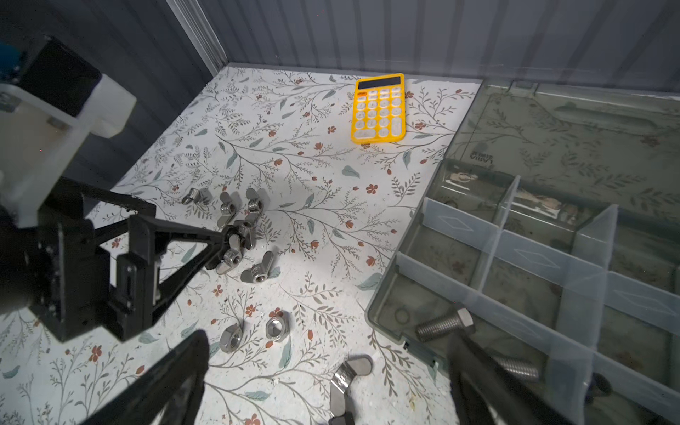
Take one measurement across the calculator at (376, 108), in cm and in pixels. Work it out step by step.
Actual span ≈ 8.5 cm
Edge pixels: (353, 109), (404, 107)
Apparent span = sqrt((404 - 353)^2 + (109 - 107)^2) = 51 px
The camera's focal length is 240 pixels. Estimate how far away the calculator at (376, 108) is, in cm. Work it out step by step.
Depth = focal length * actual span / apparent span = 240 * 8.5 / 51 = 40.0 cm
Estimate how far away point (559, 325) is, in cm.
21.5
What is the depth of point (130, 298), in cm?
13.9
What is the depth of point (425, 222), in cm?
28.7
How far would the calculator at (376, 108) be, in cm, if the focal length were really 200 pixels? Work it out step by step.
Depth = focal length * actual span / apparent span = 200 * 8.5 / 51 = 33.3 cm
